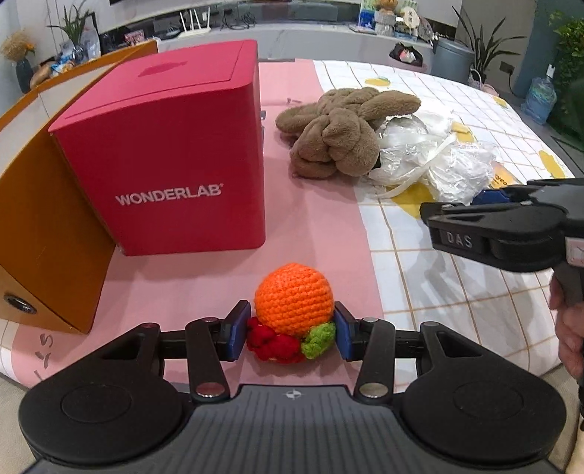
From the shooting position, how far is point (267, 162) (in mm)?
262

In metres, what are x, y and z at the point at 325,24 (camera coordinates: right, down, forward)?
(0.208, -1.368, 1.406)

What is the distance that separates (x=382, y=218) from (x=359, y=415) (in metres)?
0.186

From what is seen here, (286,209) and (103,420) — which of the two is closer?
(103,420)

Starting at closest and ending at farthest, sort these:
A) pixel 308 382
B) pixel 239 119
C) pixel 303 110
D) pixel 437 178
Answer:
1. pixel 239 119
2. pixel 308 382
3. pixel 437 178
4. pixel 303 110

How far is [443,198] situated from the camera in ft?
0.643

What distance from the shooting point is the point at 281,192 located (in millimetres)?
236

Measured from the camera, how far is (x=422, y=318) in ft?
0.548

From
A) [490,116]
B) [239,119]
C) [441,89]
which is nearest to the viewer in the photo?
[239,119]

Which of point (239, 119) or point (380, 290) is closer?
point (239, 119)

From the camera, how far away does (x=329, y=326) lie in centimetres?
12.7

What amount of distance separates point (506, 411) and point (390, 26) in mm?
1949

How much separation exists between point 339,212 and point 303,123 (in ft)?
0.323

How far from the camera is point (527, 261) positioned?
0.090m

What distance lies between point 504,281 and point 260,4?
1937 millimetres

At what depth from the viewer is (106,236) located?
18.3cm

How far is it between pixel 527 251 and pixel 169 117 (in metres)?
0.171

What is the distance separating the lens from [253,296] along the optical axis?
17.7 cm

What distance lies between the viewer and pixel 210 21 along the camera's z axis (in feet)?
4.374

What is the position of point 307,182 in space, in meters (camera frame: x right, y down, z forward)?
(0.014, -0.048, 0.244)

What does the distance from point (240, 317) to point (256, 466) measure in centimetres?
8.3

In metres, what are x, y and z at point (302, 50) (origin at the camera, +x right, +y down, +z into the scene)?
(0.058, -1.089, 1.374)

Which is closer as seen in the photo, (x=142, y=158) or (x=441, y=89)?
(x=142, y=158)
